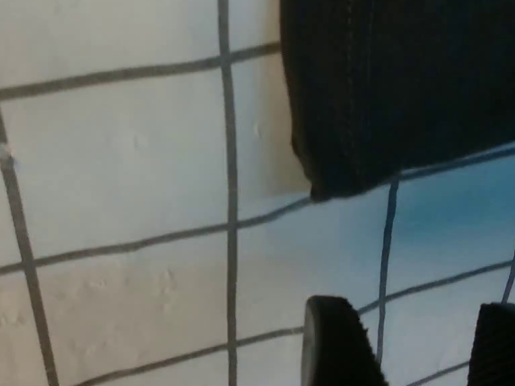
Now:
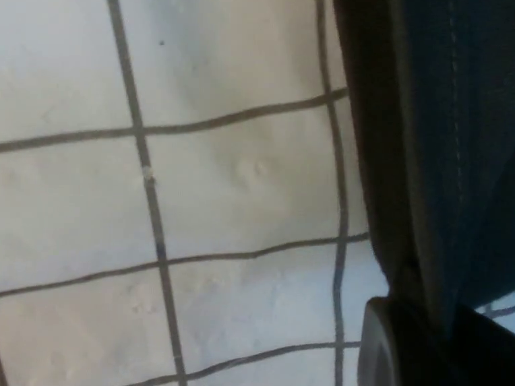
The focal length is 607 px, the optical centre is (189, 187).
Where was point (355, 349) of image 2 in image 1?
[259, 345]
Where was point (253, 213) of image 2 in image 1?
[135, 201]
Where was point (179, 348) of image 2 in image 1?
[52, 361]
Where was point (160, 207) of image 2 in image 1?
[21, 196]
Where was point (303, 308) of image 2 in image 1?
[197, 306]
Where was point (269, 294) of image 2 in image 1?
[157, 293]
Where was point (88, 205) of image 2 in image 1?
out of view
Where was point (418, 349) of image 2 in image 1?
on the gripper
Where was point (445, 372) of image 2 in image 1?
on the gripper
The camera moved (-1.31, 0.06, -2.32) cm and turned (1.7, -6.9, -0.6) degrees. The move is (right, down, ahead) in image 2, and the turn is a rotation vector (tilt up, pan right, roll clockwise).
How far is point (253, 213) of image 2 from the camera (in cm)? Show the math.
Match in image 1: (135, 201)
Lens distortion: small
Without the rotation = (135, 201) rotated by (-1.7, 6.9, 0.6) degrees = (208, 219)
Disparity in x = 208 − 253 = -45 px
Pixels from centre = 208 − 189 = 19 px
Depth = (focal length × move right − pixels from centre × move ahead) / disparity = (607 × (-1.31) − 19 × (-2.32)) / (-45) = (-795.17 − (-44.08)) / (-45) = -751.09 / (-45) = 16.7 cm
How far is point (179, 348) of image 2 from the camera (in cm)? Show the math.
Match in image 1: (52, 361)
Lens distortion: small
Without the rotation = (52, 361) rotated by (-1.7, 6.9, 0.6) degrees = (124, 376)
Disparity in x = 124 − 179 = -55 px
Pixels from centre = 124 − 189 = -65 px
Depth = (focal length × move right − pixels from centre × move ahead) / disparity = (607 × (-1.31) − (-65) × (-2.32)) / (-55) = (-795.17 − 150.8) / (-55) = -945.97 / (-55) = 17.2 cm
